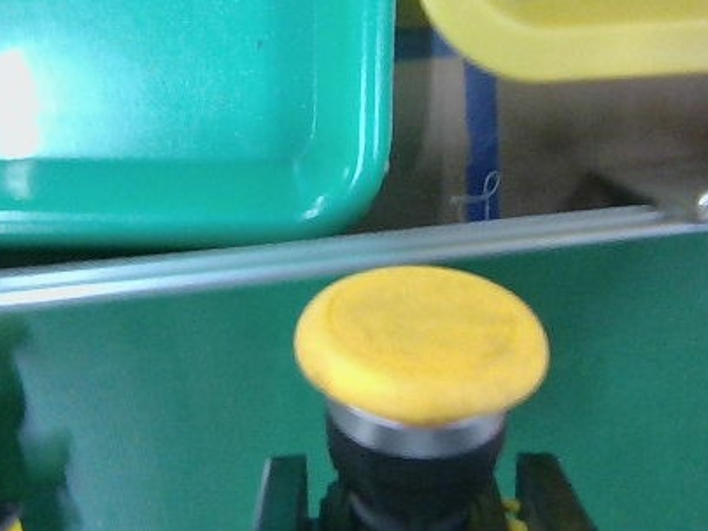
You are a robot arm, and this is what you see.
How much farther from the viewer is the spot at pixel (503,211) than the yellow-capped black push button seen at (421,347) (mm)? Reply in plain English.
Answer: It's 143 millimetres deeper.
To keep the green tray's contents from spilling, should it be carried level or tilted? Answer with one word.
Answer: Level
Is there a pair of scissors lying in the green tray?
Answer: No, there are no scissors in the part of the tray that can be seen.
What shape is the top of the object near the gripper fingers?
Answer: Its top is round, like a wide disc.
